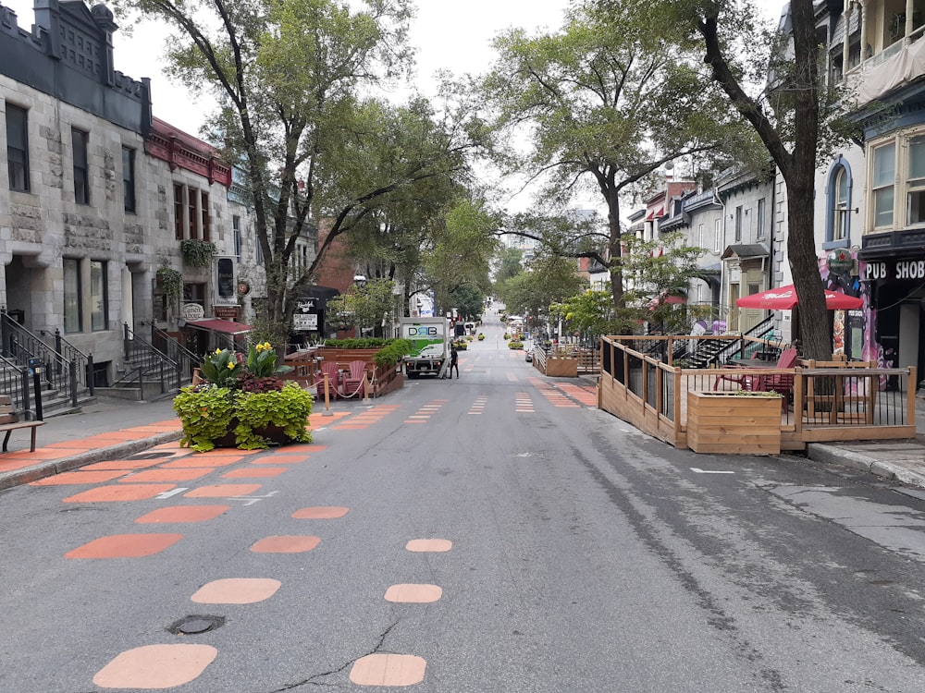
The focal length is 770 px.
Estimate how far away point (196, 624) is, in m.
4.74
